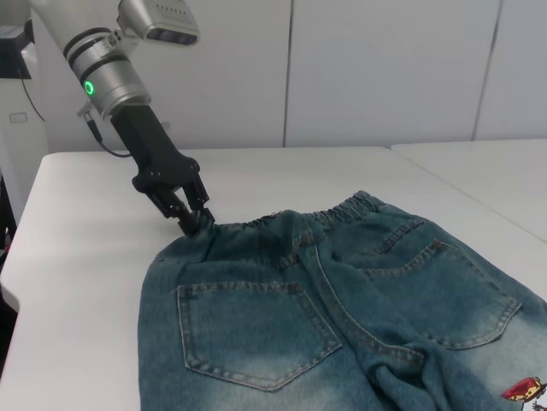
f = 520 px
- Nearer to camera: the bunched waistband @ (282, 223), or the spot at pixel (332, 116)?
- Depth-wise, of the bunched waistband @ (282, 223) and the spot at pixel (332, 116), the nearer is the bunched waistband @ (282, 223).
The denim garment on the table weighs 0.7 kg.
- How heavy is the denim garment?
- It weighs 0.7 kg.
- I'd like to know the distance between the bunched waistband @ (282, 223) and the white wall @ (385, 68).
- The estimated distance from the white wall @ (385, 68) to the bunched waistband @ (282, 223) is 459mm.
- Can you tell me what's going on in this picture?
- A robot arm with a black gripper reaches down to the waistband of a pair of blue jeans lying on a white surface.
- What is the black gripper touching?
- The waistband of the denim garment
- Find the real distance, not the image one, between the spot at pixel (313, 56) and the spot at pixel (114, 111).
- The real-world distance between the spot at pixel (313, 56) and the spot at pixel (114, 111) is approximately 443mm.
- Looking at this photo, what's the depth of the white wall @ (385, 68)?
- From where the picture was taken, the white wall @ (385, 68) is about 875mm away.
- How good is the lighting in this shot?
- The lighting is bright and fairly even, so the main items are easy to see.
